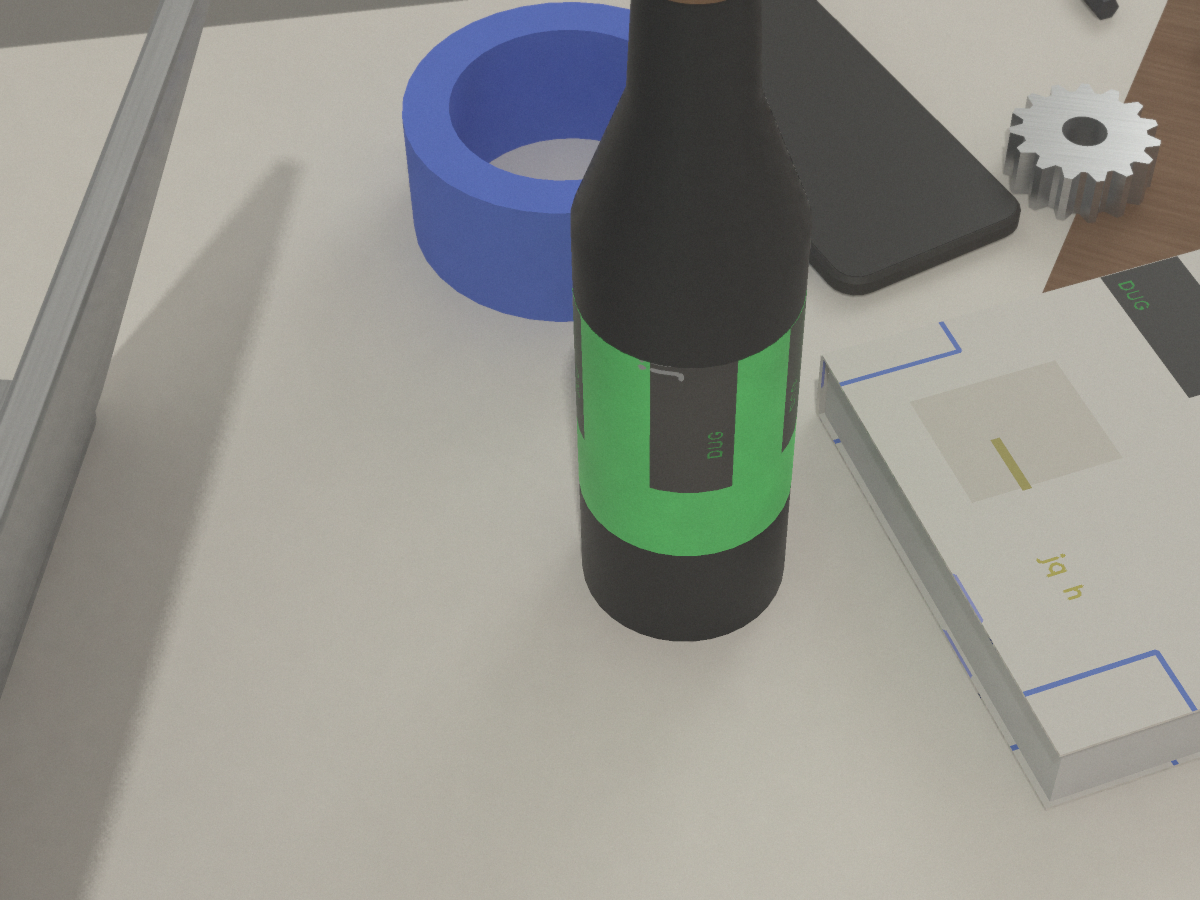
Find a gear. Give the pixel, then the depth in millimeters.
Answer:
(1081,152), 720 millimeters

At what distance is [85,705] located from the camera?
60.2 centimetres

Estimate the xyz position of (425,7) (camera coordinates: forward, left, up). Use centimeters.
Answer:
(80.9, 6.6, 16.8)

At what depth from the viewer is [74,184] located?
746mm

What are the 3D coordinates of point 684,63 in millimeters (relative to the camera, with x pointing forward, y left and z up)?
(474, -19, 86)

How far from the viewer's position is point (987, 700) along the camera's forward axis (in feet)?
1.958

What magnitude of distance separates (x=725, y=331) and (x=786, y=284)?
0.019 m

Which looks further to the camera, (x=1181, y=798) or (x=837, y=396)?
(x=837, y=396)

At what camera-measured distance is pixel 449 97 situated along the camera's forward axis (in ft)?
2.295

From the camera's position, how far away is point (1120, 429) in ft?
2.058

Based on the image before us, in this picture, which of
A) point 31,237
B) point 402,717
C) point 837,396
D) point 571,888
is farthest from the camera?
point 31,237

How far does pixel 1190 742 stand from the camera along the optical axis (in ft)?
1.898

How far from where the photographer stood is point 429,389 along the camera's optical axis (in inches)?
26.76

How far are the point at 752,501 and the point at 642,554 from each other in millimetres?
35

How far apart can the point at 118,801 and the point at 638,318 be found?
0.657ft

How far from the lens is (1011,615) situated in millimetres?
584

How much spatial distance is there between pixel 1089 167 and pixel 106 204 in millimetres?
386

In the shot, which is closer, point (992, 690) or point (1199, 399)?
point (992, 690)
